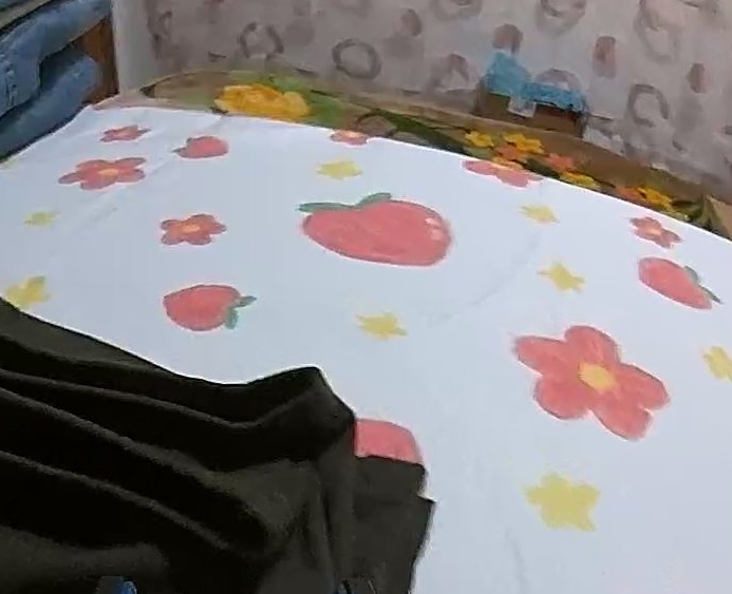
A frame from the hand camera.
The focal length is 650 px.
For this image, determine the depth of pixel <458, 26>. In centimeters, please. Around 184.5 cm.
Give me the range from the camera to pixel <144, 171>. In centimeters, please. Around 40.2 cm.
Which is nearer in depth, pixel <694, 492> or pixel <524, 159>? Pixel <694, 492>.
how far away is pixel <90, 164> from pixel <494, 588>
In centimeters, please. Around 36.3 cm.
depth from camera for pixel <337, 419>
In centimeters, please. Around 20.0 cm.
